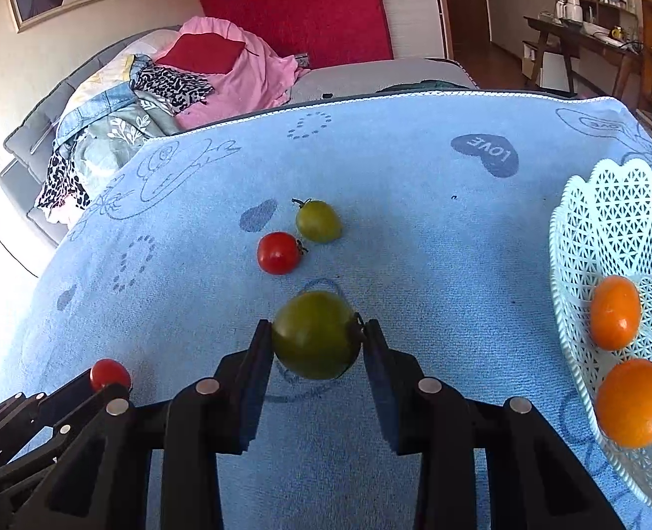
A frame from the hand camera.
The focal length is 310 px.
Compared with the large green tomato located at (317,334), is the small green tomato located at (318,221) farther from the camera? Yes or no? yes
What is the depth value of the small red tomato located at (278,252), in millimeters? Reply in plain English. Relative to the camera, the small red tomato located at (278,252) sits at a depth of 193 mm.
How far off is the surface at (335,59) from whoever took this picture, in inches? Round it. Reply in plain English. The camera sees the surface at (335,59) at a depth of 94 in.
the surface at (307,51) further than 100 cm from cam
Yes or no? yes
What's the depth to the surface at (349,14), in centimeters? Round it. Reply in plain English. From where the picture was taken, the surface at (349,14) is about 204 cm away.
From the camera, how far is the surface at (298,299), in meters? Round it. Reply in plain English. The distance between the lens and the surface at (298,299) is 0.12 m.
